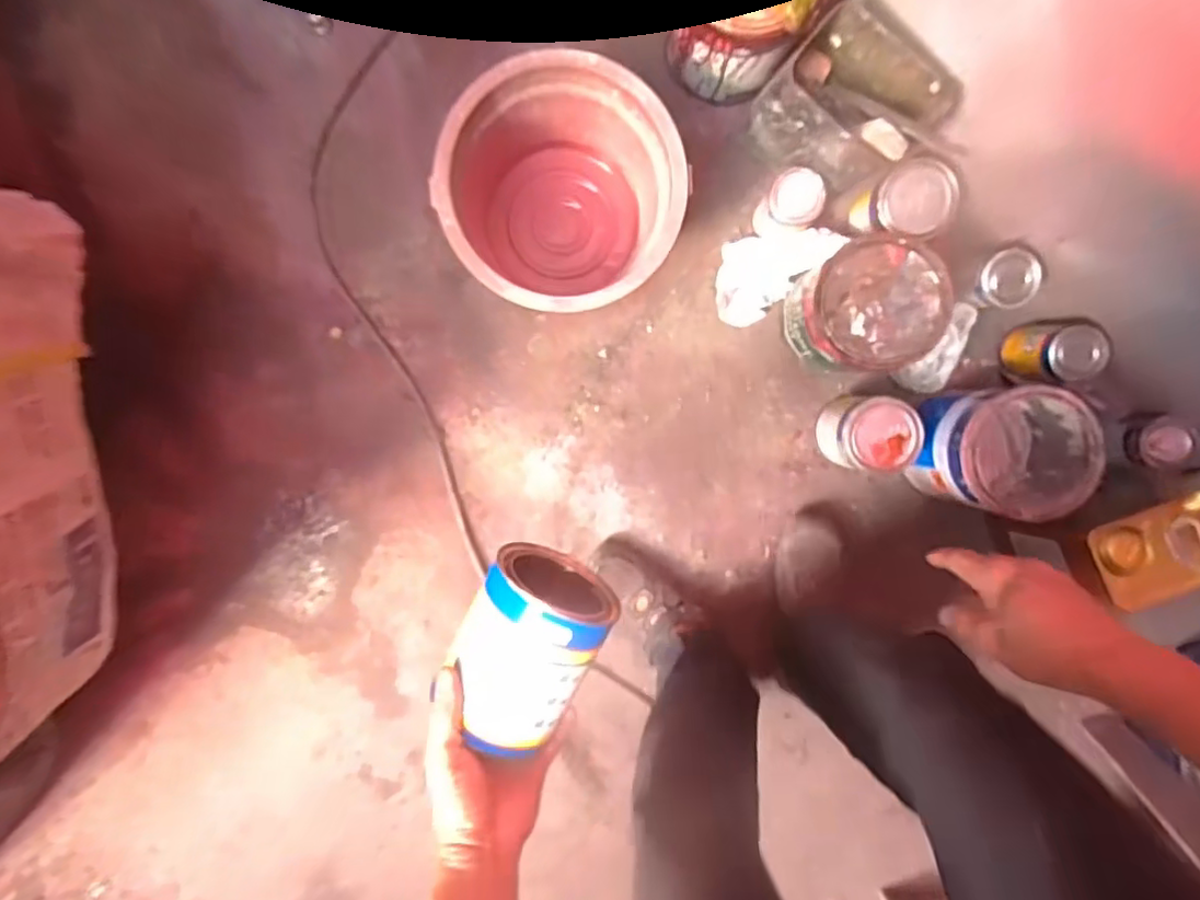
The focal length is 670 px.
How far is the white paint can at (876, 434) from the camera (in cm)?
96.6
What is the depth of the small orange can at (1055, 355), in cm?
94.6
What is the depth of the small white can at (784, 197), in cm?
93.2
